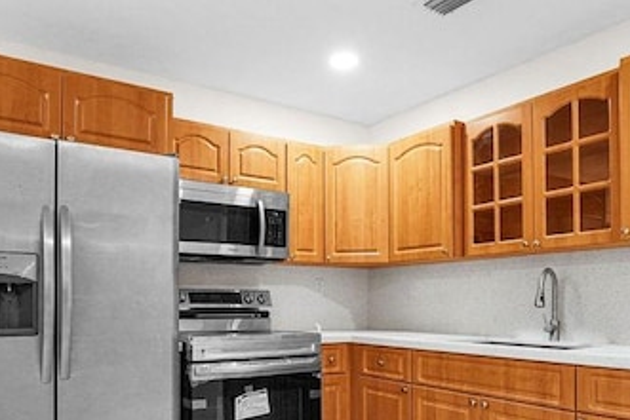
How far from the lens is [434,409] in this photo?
2.79 metres

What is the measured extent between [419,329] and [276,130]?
5.47 ft

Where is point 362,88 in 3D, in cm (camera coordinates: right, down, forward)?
(30, -75, 382)

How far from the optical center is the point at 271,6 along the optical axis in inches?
111

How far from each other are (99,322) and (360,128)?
265 cm

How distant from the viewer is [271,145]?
3704 millimetres

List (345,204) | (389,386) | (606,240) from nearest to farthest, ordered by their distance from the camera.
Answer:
(606,240)
(389,386)
(345,204)

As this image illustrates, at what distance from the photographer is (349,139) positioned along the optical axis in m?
4.46

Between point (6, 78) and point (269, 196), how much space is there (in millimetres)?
1451

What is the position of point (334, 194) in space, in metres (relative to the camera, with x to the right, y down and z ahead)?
(0.13, -0.09, 3.88)

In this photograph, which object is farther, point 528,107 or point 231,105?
point 231,105

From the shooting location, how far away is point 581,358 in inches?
85.1

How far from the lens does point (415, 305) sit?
155 inches

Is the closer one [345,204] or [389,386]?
[389,386]

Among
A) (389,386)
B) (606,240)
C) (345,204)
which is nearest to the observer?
(606,240)

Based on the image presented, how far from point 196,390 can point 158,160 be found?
3.62ft

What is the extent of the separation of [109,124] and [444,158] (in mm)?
1790

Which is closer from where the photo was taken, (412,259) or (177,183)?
(177,183)

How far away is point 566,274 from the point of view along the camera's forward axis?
9.93 ft

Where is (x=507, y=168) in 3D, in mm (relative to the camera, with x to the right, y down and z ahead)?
(1016, -209, 3125)

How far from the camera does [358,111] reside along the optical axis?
13.9 ft

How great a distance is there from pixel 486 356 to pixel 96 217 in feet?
5.94

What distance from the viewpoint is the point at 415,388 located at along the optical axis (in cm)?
293
